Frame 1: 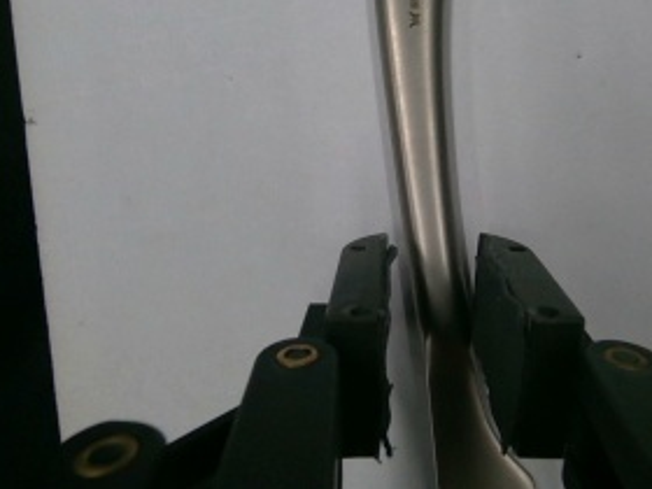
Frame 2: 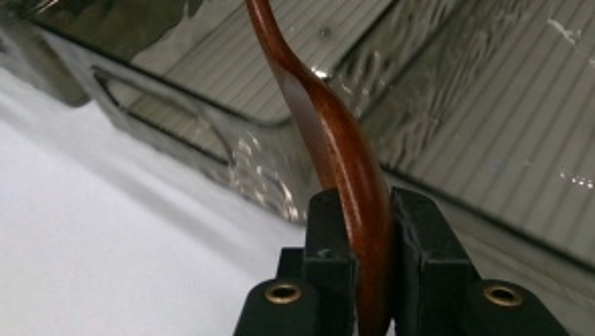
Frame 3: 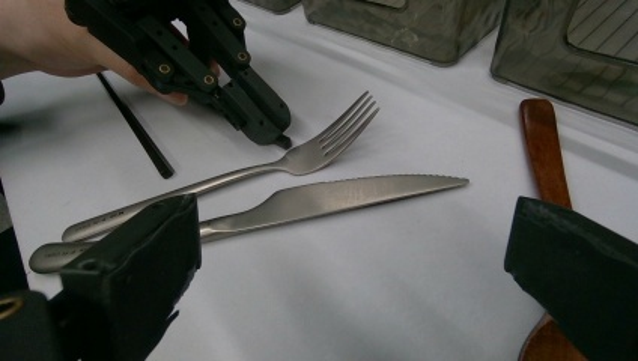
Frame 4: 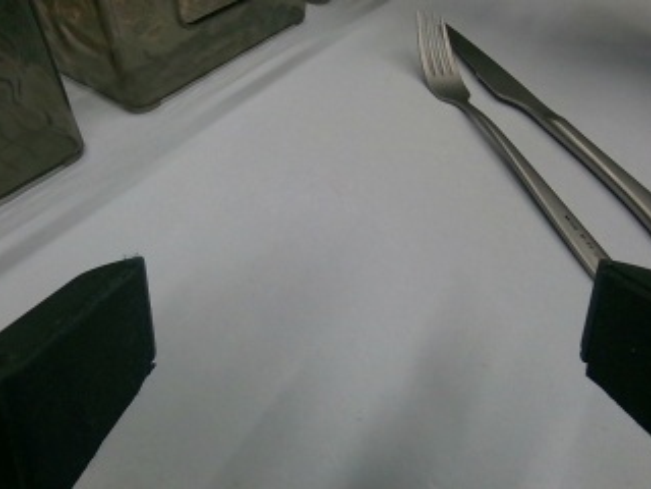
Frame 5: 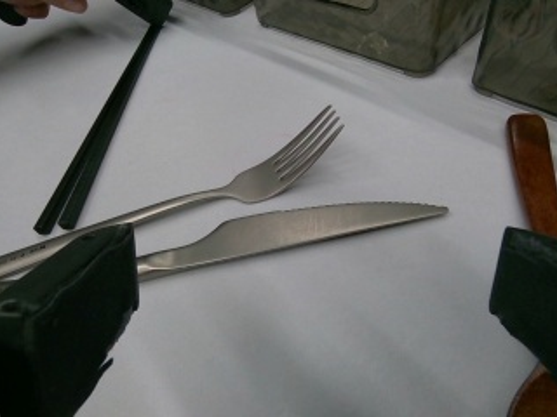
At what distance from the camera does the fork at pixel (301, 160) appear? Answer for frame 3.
189 millimeters.

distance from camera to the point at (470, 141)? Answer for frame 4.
232 millimeters.

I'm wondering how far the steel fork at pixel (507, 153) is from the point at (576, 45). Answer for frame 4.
160 millimeters.

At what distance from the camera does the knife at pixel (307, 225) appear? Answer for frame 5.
166 millimeters.

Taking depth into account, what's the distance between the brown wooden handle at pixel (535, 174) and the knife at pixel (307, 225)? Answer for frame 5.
97 millimeters.

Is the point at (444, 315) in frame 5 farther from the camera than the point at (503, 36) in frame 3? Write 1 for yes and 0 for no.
0

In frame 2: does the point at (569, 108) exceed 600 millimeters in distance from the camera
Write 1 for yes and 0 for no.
0

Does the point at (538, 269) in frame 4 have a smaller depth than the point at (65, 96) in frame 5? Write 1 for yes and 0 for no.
1

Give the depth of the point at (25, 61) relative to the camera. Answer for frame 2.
271 millimeters.

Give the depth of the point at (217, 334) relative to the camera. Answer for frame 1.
120 millimeters.

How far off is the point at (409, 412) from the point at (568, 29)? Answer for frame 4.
330 millimeters.

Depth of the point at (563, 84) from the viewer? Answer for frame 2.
241 millimeters.

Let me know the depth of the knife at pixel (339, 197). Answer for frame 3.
167 millimeters.

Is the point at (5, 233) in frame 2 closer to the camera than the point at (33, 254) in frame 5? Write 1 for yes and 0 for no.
0

